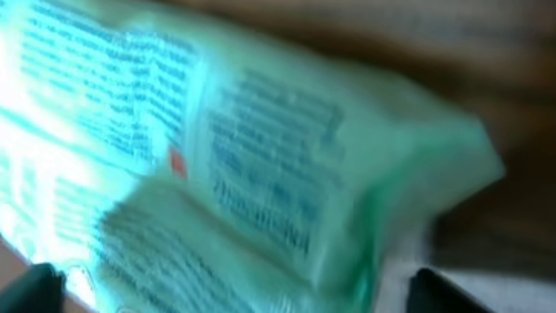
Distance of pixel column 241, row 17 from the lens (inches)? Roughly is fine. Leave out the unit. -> 4
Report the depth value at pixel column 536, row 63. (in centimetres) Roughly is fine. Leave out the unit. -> 8
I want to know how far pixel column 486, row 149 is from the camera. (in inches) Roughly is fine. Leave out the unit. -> 3
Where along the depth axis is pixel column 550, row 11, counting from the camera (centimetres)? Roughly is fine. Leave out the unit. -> 8
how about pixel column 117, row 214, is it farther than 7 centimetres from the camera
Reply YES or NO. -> YES
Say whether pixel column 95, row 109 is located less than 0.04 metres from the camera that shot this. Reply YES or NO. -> NO
